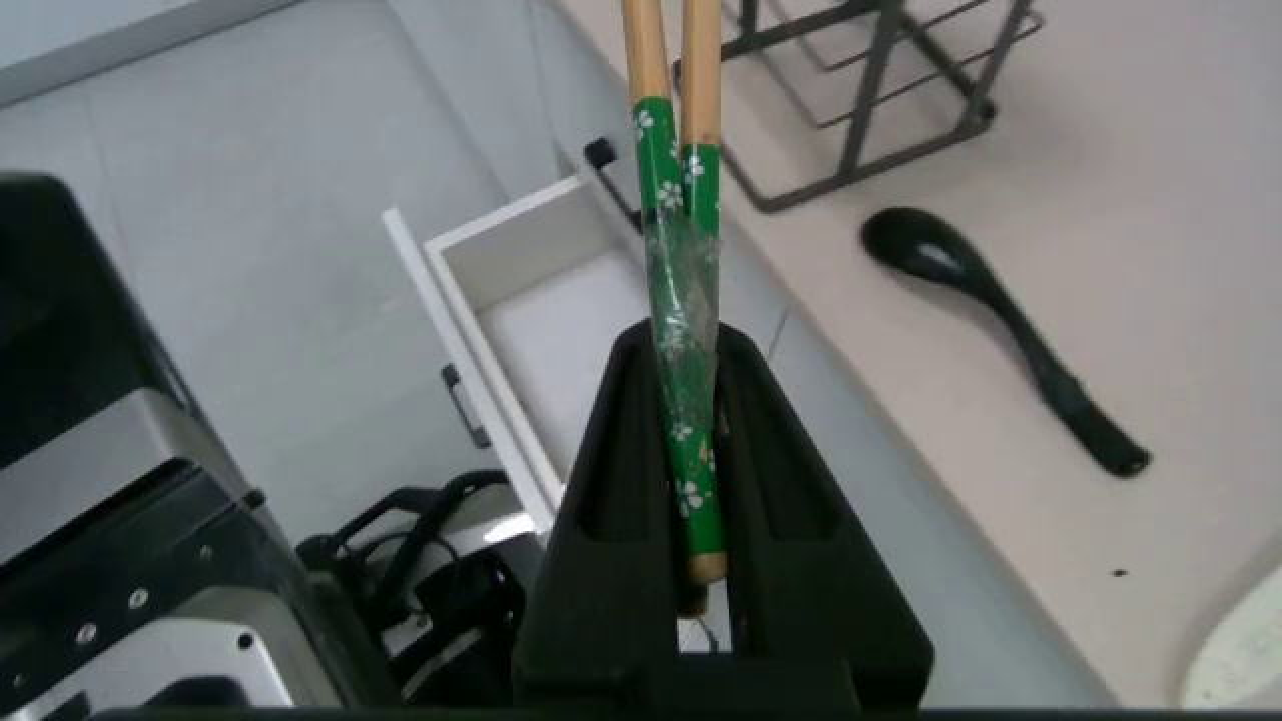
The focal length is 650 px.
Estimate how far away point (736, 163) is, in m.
0.34
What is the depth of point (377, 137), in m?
1.35
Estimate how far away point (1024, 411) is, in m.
0.28
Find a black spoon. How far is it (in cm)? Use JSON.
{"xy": [914, 243], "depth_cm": 30.3}
